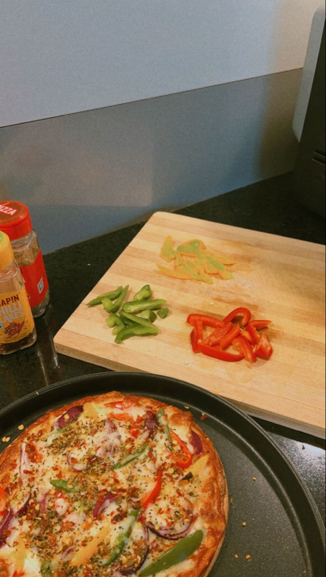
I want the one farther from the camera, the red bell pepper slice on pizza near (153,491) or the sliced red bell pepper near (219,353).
sliced red bell pepper
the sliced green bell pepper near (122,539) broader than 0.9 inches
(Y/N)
N
